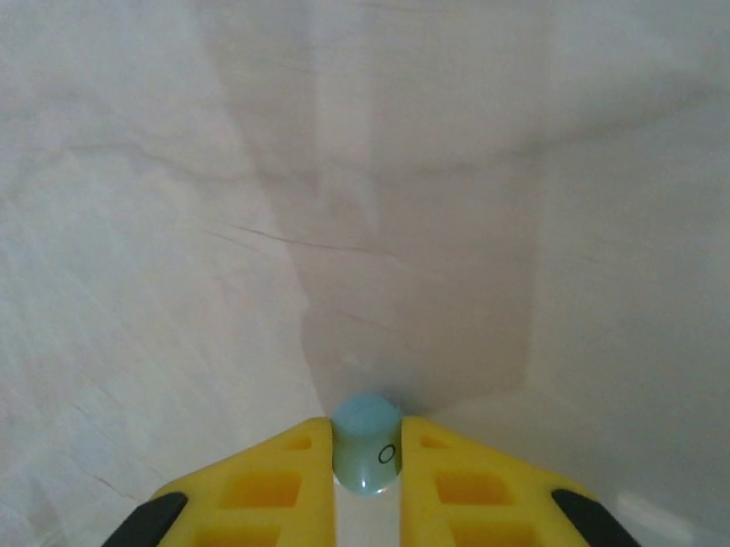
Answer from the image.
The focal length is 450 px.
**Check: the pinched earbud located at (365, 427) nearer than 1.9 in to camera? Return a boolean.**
False

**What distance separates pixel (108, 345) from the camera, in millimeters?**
142 mm

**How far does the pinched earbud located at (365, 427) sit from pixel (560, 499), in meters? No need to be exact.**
0.04 m

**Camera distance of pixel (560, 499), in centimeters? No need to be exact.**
6 cm

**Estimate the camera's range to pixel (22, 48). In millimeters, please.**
127 mm

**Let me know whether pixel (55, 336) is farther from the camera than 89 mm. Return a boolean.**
True

